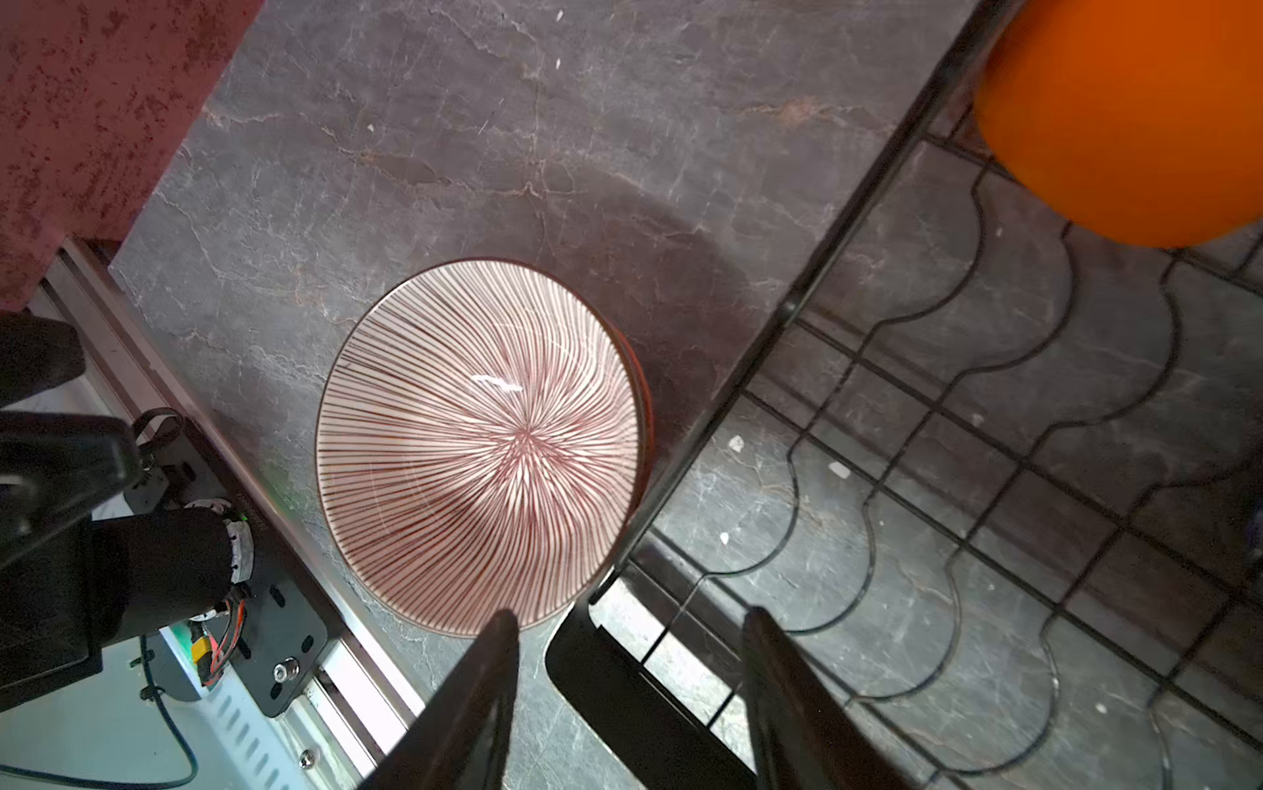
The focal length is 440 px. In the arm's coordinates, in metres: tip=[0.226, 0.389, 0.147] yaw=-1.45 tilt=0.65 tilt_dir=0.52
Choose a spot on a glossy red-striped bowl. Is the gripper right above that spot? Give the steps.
Glossy red-striped bowl: pixel (479, 444)
Spot straight below the gripper: (701, 533)
Offset right in the picture ≈ -0.086 m
Offset up in the picture ≈ 0.040 m
Picture right, in the arm's axes = (cos(yaw), sin(yaw)) = (cos(-1.45), sin(-1.45)) = (0.121, -0.993)
Picture up, in the arm's axes = (-sin(yaw), cos(yaw)) = (0.993, 0.121)
Move = offset right * picture right + offset up * picture up = -0.086 * (0.121, -0.993) + 0.040 * (0.993, 0.121) = (0.029, 0.090) m
New position = tip + move = (0.226, 0.389) + (0.029, 0.090) = (0.255, 0.479) m
Distance to move = sqrt(0.029^2 + 0.090^2) = 0.095 m
Lined up (within 0.02 m)? 0.095 >= 0.02, so no
